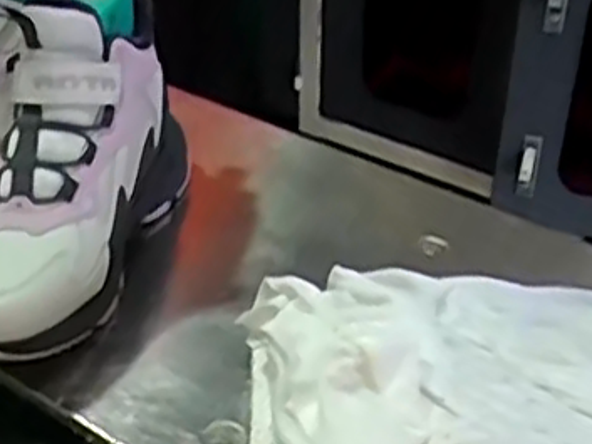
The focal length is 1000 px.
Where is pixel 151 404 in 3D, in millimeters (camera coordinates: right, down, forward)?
(-73, 92, 499)

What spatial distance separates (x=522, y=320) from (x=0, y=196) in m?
0.281

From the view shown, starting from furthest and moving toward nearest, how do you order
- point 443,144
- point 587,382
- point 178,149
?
point 443,144
point 178,149
point 587,382

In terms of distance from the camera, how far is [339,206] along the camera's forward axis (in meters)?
0.653

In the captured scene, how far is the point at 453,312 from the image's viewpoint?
1.680 ft

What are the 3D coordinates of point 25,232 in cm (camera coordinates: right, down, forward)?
(-14.0, 0.5, 51.2)

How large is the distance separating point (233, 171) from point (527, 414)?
0.287 metres

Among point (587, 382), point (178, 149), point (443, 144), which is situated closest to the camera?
point (587, 382)

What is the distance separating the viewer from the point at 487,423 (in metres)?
0.465

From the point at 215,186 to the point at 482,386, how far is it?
0.862ft

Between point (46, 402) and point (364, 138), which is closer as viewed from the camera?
point (46, 402)

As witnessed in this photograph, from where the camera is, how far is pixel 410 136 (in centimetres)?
198.6

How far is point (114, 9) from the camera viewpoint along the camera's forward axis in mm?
570

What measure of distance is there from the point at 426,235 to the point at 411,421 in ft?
0.581

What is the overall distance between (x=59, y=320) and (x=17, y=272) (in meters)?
0.033

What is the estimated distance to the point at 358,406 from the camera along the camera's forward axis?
455 millimetres

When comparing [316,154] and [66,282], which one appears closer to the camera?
[66,282]

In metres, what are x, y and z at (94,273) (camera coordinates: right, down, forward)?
(-0.105, 0.027, 0.518)

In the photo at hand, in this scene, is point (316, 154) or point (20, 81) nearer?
point (20, 81)

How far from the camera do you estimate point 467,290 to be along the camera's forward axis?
0.527 meters

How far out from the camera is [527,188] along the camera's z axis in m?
1.794

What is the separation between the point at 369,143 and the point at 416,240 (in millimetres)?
1483

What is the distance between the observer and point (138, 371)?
0.522 m
